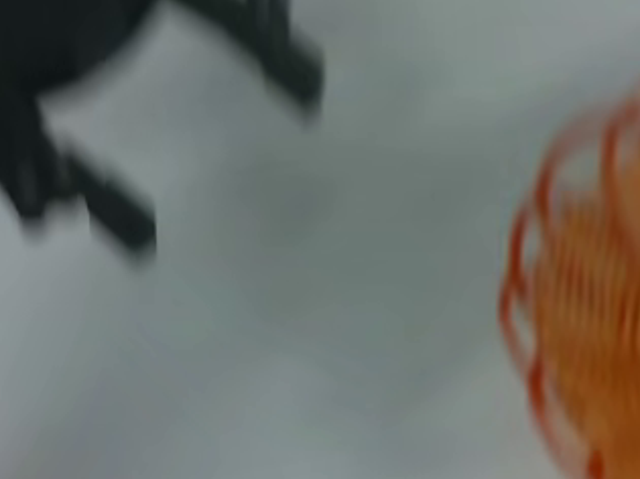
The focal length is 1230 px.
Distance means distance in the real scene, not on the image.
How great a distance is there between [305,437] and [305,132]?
0.139 metres

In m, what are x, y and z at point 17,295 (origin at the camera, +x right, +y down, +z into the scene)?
(-0.119, 0.022, 0.492)

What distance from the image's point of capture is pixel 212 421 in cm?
40.5

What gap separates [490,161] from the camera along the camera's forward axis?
42.3cm

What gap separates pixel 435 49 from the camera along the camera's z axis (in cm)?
47.3

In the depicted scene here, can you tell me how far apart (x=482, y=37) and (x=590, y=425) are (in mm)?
200

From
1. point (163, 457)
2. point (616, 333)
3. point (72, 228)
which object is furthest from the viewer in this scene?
point (72, 228)

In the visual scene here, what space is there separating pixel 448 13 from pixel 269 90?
79mm

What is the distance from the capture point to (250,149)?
48.5 cm

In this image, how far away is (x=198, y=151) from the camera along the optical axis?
0.499 m

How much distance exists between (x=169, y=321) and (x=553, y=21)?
0.584ft

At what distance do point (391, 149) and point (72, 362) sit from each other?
5.51 inches

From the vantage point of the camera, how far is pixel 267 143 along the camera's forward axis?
483 millimetres

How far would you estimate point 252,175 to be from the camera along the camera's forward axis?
47.5 cm

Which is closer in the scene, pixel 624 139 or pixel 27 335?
pixel 624 139

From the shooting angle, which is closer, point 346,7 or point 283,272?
point 283,272

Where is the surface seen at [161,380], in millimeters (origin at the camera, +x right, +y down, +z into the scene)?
(-55, 49, 427)

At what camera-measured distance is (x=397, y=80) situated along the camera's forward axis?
1.549ft

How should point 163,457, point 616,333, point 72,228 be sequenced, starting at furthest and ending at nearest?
1. point 72,228
2. point 163,457
3. point 616,333

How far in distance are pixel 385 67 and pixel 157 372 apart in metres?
0.148

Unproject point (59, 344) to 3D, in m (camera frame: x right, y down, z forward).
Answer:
(-0.097, 0.039, 0.463)

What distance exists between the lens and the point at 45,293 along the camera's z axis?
19.11 inches

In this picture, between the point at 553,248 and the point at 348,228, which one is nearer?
the point at 553,248
